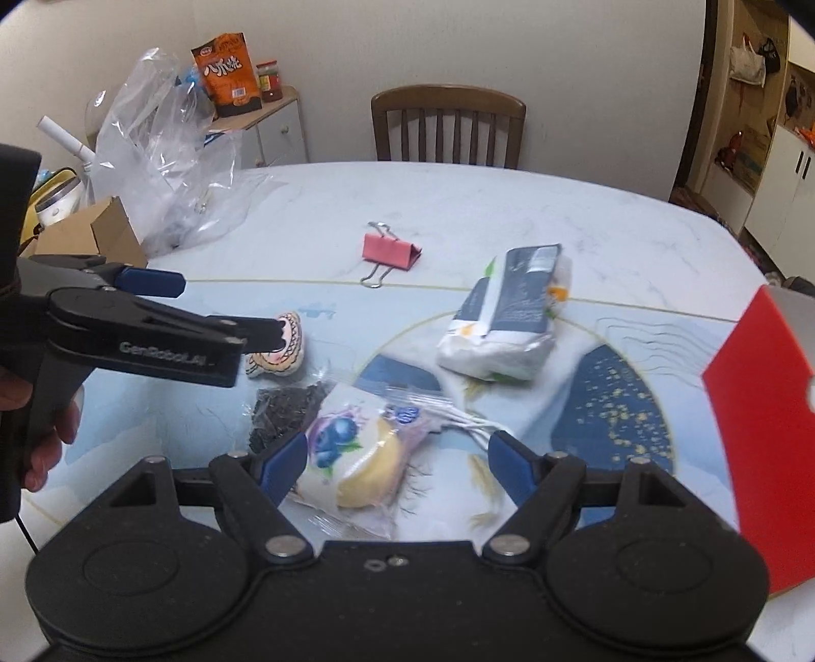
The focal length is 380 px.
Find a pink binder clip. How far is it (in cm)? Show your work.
Position in the image: (383, 249)
Opposite edges: (361, 284), (396, 236)
Apparent size = sqrt((396 - 361)^2 + (284 - 236)^2) = 59 px
Physical size ≈ 5.6 cm
Depth = focal length * physical size / apparent size = 380 * 5.6 / 59 = 36.1 cm
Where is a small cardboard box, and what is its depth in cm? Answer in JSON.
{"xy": [100, 228], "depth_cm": 29.1}
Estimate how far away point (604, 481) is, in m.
0.082
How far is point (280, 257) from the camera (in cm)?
38.3
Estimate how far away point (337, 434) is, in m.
0.197
